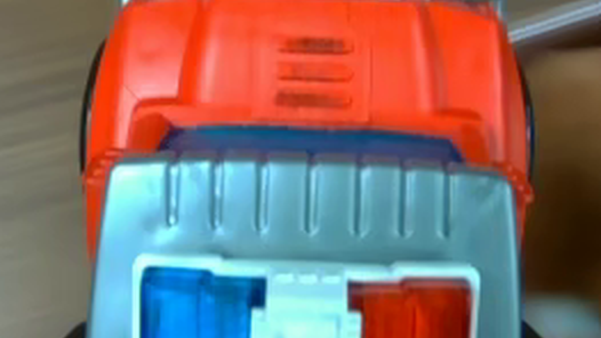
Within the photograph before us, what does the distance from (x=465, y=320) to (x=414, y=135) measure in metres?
0.02

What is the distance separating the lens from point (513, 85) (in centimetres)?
8.6

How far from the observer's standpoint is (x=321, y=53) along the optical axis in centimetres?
8.2

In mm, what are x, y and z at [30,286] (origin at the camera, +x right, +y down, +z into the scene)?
(-110, 48, 311)

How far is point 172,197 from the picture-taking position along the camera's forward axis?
7.4 centimetres

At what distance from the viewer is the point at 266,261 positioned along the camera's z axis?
2.85 inches

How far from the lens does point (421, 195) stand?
0.07 metres

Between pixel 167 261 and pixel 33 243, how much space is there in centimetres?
26.2

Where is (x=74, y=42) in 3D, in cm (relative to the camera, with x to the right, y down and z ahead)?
(-10.2, -5.8, 33.3)

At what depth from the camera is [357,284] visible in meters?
0.07

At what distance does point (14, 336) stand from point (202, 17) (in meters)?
0.26

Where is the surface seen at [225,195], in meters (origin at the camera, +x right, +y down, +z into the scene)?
(-0.007, 0.002, 0.074)

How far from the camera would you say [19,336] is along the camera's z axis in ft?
1.01

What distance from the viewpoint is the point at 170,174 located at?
0.07 metres

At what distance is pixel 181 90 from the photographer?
3.21 inches

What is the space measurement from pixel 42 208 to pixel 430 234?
27.2 cm
